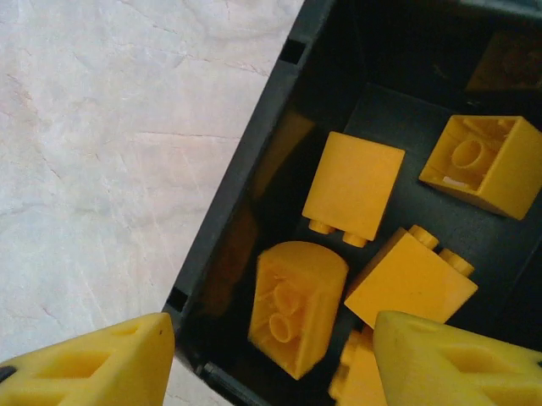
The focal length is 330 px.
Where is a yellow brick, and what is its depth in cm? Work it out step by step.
Pixel: (358, 169)
Edge pixels: (337, 228), (368, 140)
Span in the image = sqrt((368 - 337)^2 + (228 - 140)^2) = 93 px
Real span: about 3.8 cm
Distance = focal length * real span / span in the image = 330 * 3.8 / 93 = 13.5 cm
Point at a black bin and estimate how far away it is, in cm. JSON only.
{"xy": [378, 71], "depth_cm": 14.9}
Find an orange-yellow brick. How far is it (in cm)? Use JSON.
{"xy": [411, 279], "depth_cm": 12.6}
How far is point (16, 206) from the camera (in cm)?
26.4
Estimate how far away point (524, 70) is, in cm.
10.1
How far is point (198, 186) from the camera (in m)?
0.204
